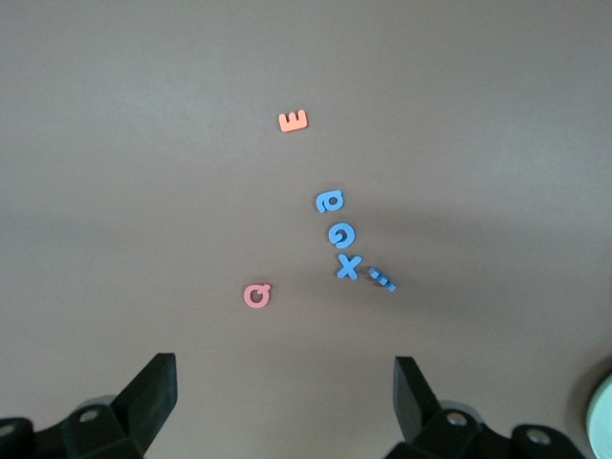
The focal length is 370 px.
Operator: Give the depth of point (397, 196) relative to the camera. Report lengths in centimeters.
Robot: 46.6 cm.
Operator: I need to know if point (224, 234) is closer than 90 cm to the camera. Reply YES or NO.
Robot: YES.
Operator: Could you estimate how far point (557, 37) is from the camera, in centimeters?
Robot: 43.0 cm.
